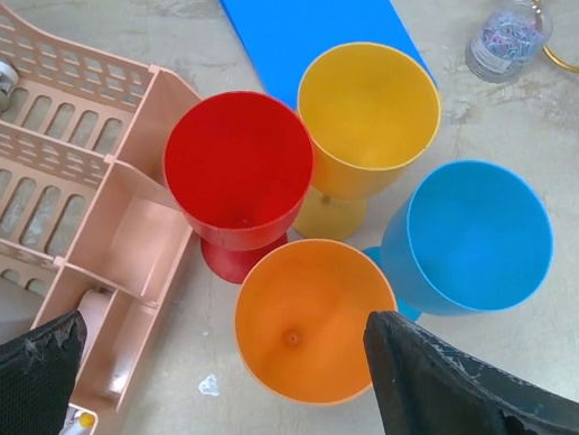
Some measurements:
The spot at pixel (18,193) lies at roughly 41 cm from the camera.
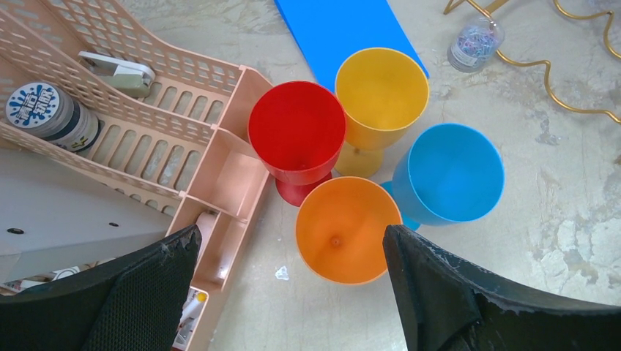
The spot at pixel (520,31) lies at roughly 50 cm from the camera.
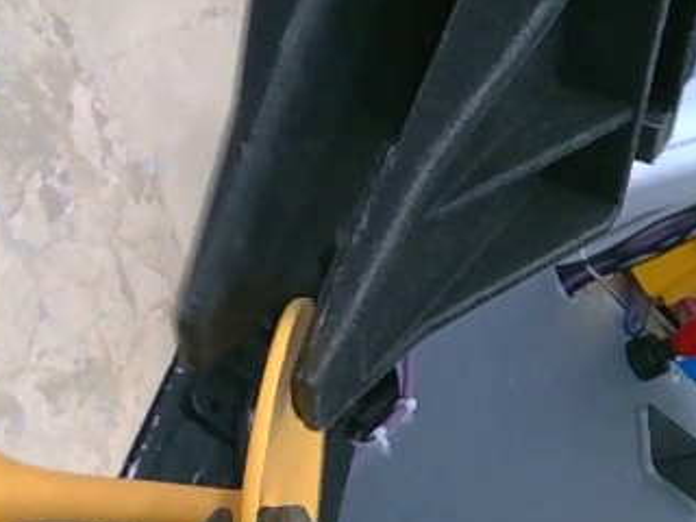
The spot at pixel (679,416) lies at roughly 87 cm from the camera.
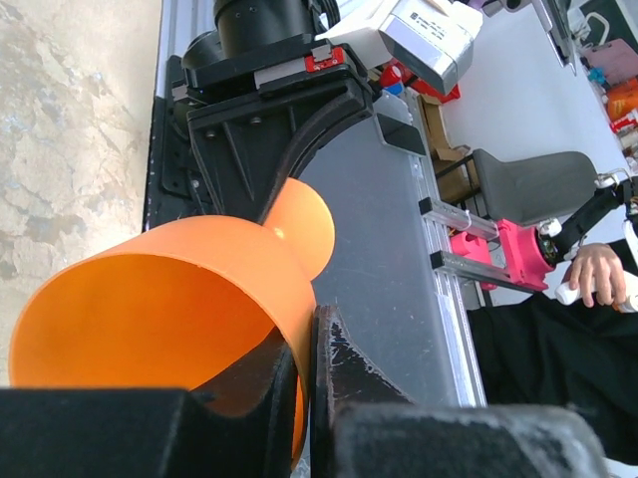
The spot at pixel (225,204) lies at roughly 26 cm from the camera.
